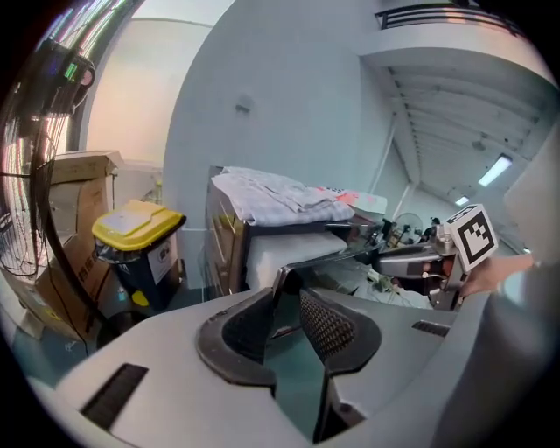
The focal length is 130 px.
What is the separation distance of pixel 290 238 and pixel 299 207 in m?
0.053

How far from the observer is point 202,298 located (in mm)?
768

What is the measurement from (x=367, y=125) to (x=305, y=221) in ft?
5.784

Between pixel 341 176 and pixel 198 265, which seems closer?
pixel 198 265

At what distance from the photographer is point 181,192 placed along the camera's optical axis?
648 mm

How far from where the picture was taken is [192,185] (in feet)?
2.177

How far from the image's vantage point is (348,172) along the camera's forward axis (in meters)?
1.336

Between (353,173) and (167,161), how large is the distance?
1689 millimetres

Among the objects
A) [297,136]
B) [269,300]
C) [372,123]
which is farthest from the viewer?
[372,123]

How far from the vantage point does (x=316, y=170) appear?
108.6cm

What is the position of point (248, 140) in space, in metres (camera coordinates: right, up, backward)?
(-0.213, 0.510, -0.719)

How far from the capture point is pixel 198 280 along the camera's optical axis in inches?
31.36

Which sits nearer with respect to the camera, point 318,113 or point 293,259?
point 293,259

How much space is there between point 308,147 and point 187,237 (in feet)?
3.422

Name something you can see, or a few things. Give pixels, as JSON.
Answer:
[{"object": "yellow lid", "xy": [136, 227]}]

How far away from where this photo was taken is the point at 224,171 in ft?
0.739

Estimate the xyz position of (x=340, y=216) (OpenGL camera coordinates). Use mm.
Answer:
(105, 13, -228)

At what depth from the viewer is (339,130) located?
3.326 ft
